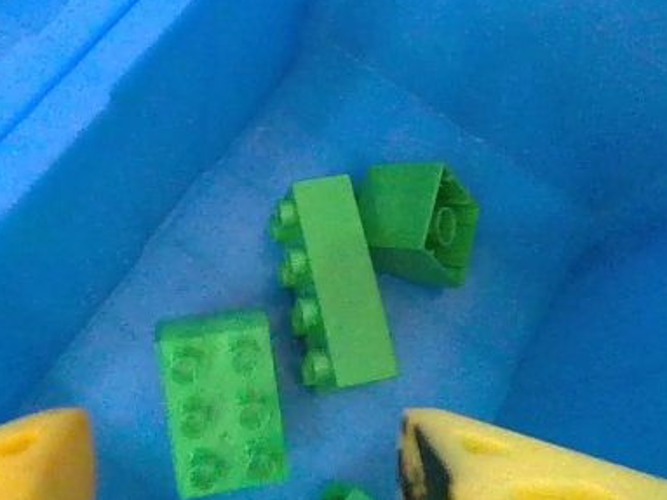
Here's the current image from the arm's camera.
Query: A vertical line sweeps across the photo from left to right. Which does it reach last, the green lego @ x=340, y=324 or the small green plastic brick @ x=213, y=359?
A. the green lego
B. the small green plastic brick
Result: A
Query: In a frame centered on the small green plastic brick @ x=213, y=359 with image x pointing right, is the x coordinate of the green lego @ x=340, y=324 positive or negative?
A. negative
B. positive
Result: B
